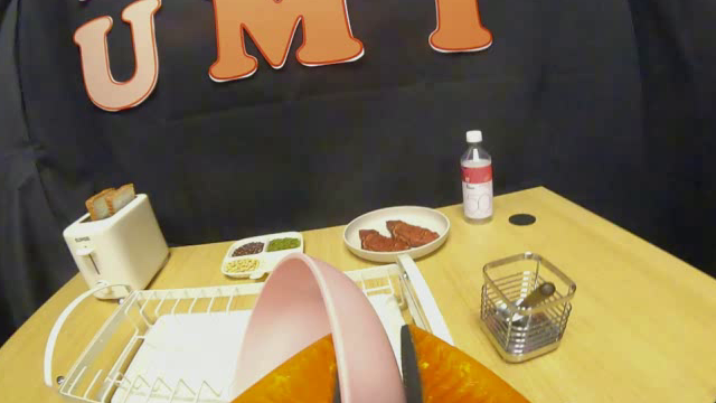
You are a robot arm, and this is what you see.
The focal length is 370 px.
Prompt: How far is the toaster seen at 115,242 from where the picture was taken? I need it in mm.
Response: 510

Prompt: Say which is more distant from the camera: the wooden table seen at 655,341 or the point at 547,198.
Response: point at 547,198

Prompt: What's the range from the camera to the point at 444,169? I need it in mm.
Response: 848

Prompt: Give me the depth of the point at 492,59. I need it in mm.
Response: 765

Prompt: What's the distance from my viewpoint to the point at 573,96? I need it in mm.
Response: 785

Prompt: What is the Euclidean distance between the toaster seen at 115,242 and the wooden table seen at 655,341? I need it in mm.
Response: 767

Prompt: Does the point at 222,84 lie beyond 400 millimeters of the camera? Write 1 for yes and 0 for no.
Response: 1

